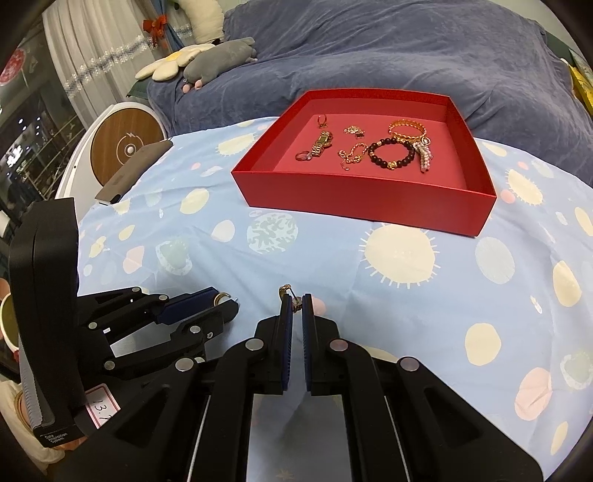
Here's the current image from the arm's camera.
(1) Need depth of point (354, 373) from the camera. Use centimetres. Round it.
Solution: 6 cm.
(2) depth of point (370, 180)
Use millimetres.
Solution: 161 mm.
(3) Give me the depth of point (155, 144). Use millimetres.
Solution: 457 mm.
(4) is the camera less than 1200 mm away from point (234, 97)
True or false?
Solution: True.
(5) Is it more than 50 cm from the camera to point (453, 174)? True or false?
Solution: False.
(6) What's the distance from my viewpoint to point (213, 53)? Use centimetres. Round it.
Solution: 81 cm.
